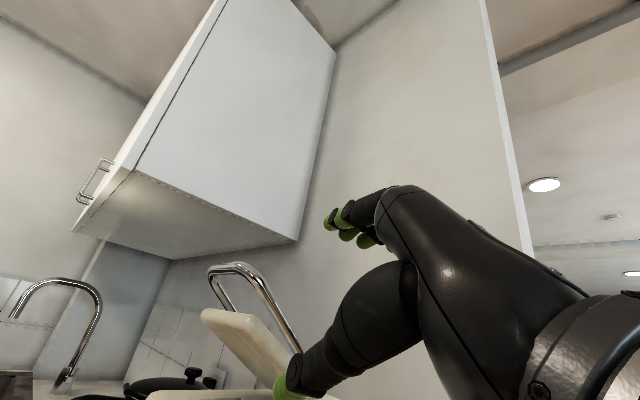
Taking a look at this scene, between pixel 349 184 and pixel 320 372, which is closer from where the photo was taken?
pixel 320 372

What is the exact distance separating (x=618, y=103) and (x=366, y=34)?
171.1 cm

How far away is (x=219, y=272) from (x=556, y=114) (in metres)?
2.257

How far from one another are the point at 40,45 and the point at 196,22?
2.816 feet

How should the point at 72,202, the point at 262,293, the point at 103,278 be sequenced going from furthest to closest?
1. the point at 72,202
2. the point at 103,278
3. the point at 262,293

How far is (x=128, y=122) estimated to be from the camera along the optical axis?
1478 mm

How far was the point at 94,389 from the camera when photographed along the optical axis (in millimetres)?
975

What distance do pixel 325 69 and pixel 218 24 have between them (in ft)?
1.341

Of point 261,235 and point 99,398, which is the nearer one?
point 99,398

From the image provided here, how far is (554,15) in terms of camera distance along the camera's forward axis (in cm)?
124.0

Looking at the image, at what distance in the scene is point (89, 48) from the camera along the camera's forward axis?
1.280 meters

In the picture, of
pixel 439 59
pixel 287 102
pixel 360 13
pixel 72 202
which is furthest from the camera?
pixel 72 202

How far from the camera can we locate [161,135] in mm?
517

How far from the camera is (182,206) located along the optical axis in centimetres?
60.9

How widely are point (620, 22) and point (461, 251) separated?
182.8 centimetres

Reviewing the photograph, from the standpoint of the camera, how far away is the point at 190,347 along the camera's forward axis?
0.852 m

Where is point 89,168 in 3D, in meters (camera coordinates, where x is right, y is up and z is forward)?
(-1.132, 0.155, 1.316)

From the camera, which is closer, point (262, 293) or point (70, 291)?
point (262, 293)

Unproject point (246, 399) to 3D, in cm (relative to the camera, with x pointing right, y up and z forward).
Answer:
(-6.9, -18.8, 25.3)

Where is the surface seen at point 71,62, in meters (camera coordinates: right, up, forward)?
(-1.252, 0.693, 1.349)

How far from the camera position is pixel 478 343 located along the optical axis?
0.064m

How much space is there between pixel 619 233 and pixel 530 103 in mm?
2613

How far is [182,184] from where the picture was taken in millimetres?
527
